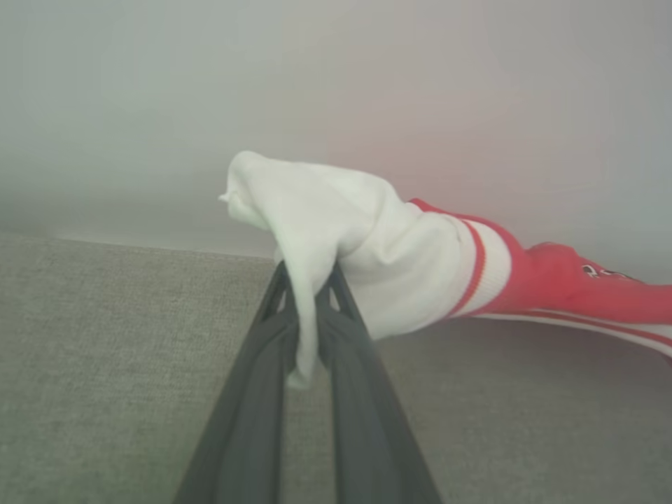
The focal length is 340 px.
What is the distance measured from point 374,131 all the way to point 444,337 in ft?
0.598

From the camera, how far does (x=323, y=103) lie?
281 mm

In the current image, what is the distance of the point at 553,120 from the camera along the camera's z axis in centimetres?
29.6

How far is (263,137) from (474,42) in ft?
0.602

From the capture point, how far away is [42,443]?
0.132m

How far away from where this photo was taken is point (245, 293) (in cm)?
21.6

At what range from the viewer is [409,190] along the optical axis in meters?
0.347

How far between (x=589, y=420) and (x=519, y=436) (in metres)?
0.062

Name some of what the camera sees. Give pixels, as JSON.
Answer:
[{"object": "garment", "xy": [579, 294]}]

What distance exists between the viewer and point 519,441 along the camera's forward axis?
0.194 metres

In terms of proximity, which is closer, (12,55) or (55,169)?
(12,55)

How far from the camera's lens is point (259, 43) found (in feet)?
0.804

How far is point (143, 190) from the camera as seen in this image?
0.999ft

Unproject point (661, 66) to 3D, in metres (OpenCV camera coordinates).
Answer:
(0.264, -0.150, 0.263)

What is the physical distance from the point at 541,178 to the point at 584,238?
0.123 m

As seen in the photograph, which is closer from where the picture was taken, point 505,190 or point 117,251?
point 117,251

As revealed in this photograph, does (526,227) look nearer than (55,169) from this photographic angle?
No

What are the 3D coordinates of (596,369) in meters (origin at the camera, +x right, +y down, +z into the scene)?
(0.193, 0.087, 0.255)
